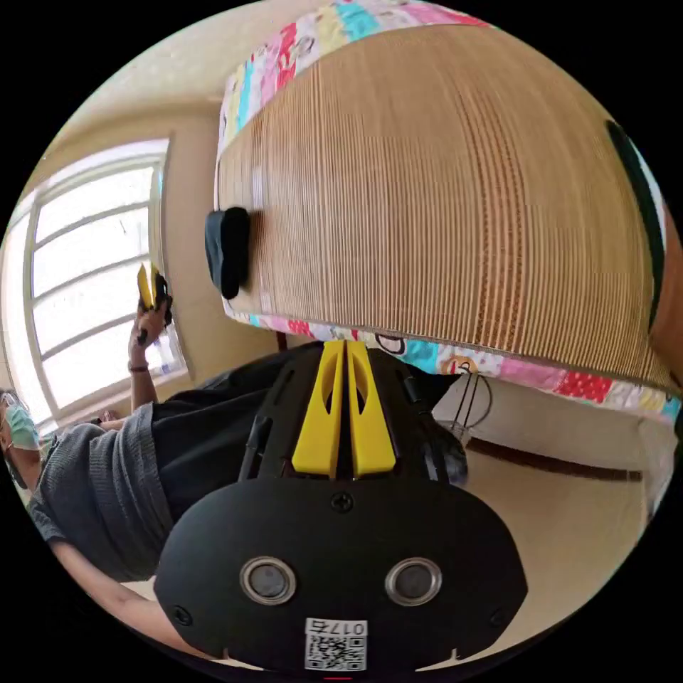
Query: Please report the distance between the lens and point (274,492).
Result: approximately 1.8 inches
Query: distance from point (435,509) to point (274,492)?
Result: approximately 1.8 inches
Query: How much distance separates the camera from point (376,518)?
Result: approximately 1.6 inches
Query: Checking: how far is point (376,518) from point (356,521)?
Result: approximately 0.2 inches
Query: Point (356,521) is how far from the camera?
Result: approximately 1.6 inches
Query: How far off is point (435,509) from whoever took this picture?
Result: approximately 1.6 inches
